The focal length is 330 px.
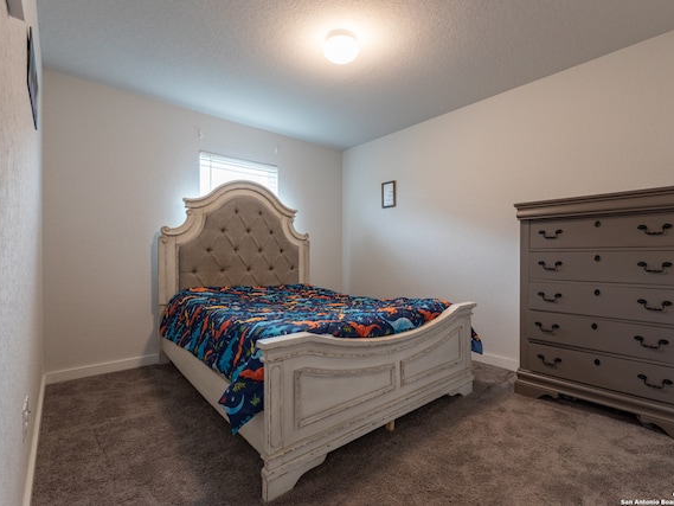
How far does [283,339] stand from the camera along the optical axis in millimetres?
1374

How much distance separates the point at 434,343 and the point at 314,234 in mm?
2480

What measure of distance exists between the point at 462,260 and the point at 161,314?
279 centimetres

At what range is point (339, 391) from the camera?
62.4 inches

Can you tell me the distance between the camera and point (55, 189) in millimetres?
2663

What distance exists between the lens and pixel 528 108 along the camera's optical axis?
276cm

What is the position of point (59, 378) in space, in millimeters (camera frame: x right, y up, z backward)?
(-2150, -975, -2640)

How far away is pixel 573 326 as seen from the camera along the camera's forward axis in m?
2.14

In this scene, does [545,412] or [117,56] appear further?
[117,56]

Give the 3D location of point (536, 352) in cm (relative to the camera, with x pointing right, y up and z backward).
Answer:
(139, -69, -230)

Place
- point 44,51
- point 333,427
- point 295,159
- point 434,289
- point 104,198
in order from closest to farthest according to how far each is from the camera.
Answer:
point 333,427, point 44,51, point 104,198, point 434,289, point 295,159

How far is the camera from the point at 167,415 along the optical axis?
2084 millimetres

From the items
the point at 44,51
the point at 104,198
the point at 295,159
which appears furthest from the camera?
the point at 295,159

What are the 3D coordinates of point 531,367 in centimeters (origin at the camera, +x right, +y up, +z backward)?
(137, -81, -232)

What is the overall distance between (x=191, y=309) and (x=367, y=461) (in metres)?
1.56

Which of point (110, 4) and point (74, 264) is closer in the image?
point (110, 4)

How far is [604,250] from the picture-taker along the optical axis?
79.7 inches

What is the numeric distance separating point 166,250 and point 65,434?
1501mm

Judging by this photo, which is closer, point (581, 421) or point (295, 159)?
point (581, 421)

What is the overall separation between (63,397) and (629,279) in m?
3.73

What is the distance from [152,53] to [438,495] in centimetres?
312

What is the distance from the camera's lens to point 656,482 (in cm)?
142

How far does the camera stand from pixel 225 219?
3.27m
